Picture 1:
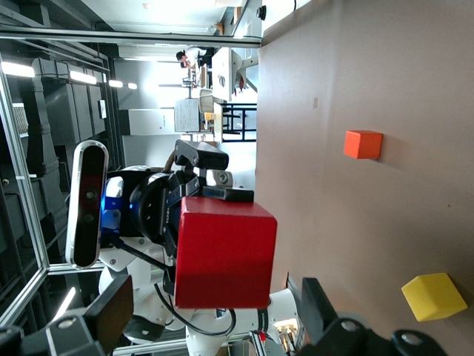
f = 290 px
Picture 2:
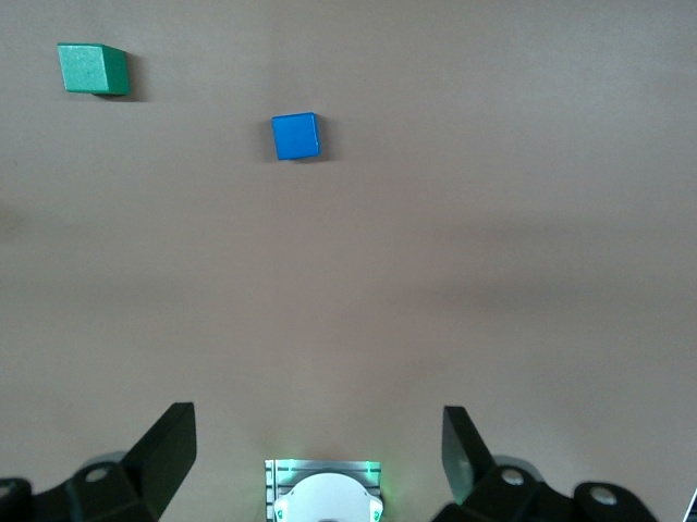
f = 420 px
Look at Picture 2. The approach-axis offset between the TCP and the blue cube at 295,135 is 0.353 m.
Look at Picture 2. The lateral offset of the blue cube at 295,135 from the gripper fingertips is 0.051 m left.
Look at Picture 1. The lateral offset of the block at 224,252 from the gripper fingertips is 0.004 m right.
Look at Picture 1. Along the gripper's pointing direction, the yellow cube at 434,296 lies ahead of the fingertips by 0.214 m.
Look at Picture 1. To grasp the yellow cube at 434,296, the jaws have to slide right.
